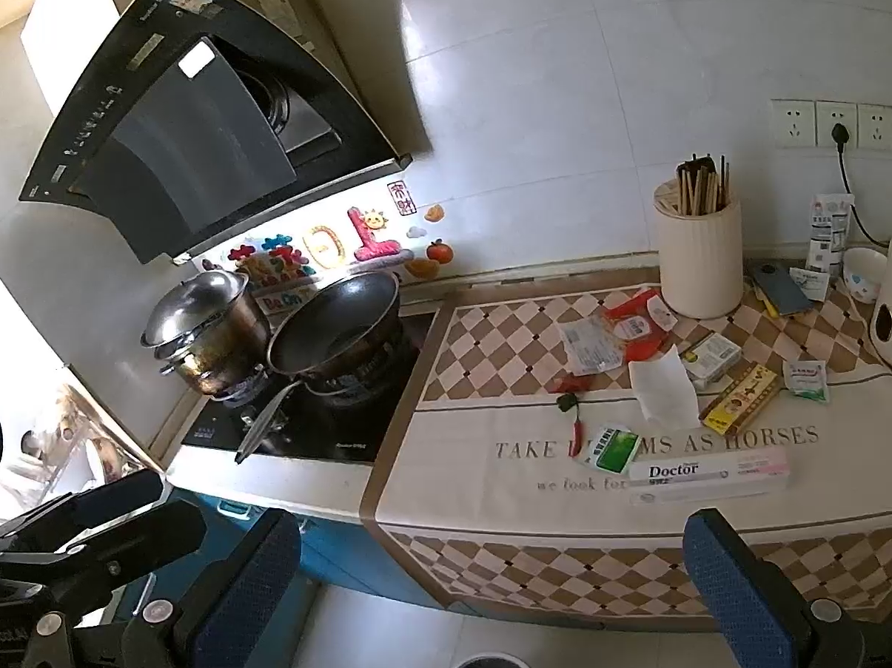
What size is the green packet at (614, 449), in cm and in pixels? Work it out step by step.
Physical size ≈ 6.8 cm
Edges: (590, 438), (633, 458)
Size in pixels = √((633 − 590)² + (458 − 438)²) = 47 px
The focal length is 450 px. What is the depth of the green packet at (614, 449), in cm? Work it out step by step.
Depth = focal length × physical size / size in pixels = 450 × 6.8 / 47 = 65.1 cm
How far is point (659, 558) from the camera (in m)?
0.53
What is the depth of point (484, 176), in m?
0.80
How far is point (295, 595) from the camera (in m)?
1.34
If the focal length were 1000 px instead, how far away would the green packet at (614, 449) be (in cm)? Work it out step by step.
Depth = focal length × physical size / size in pixels = 1000 × 6.8 / 47 = 144.7 cm
